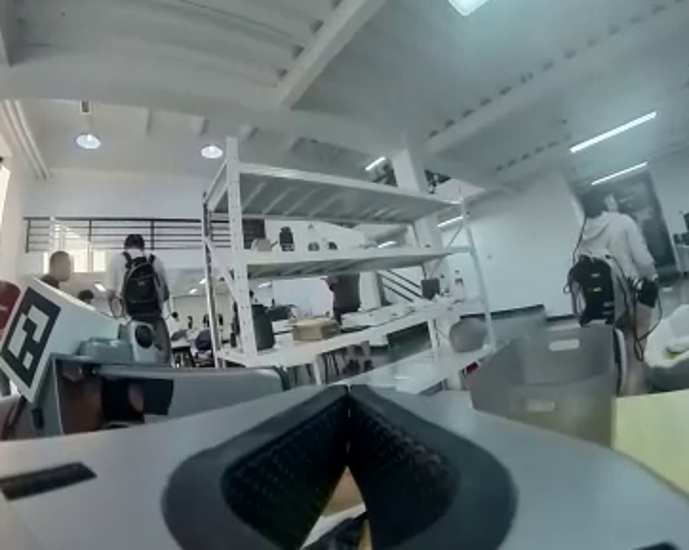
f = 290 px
| point (286, 48) z-depth | 1.7 m |
| point (196, 158) z-depth | 7.1 m |
| point (339, 19) z-depth | 1.4 m |
| point (375, 217) z-depth | 2.5 m |
| point (518, 52) z-depth | 1.9 m |
